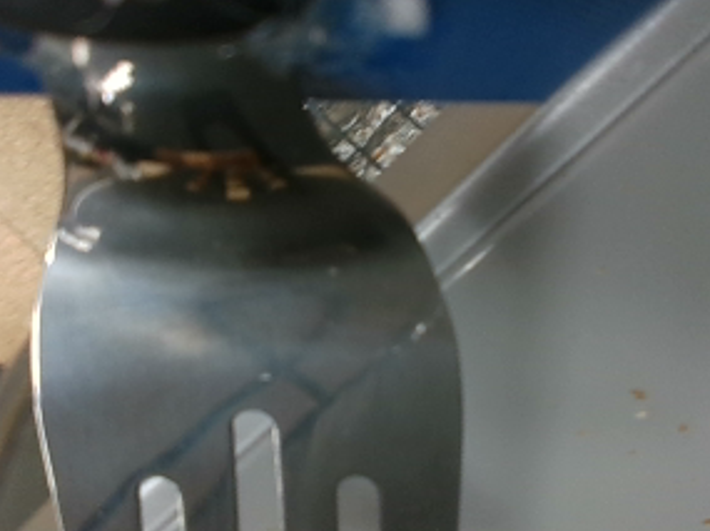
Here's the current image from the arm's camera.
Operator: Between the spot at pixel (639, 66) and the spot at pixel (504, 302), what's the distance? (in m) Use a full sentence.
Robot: In the real scene, the spot at pixel (639, 66) and the spot at pixel (504, 302) are separated by 0.043 meters, point to point.
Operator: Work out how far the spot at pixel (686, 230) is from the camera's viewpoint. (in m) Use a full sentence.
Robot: From the lens, the spot at pixel (686, 230) is about 0.122 meters away.
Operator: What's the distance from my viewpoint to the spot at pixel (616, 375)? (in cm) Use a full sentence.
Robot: Measured from the camera, the spot at pixel (616, 375) is 13.4 centimeters away.
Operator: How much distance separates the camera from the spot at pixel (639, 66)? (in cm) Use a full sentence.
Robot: Looking through the camera, the spot at pixel (639, 66) is about 11.2 centimeters away.
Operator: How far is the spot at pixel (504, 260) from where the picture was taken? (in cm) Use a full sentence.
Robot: The spot at pixel (504, 260) lies at roughly 12.7 centimeters from the camera.
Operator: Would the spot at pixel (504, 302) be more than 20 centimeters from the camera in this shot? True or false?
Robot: false
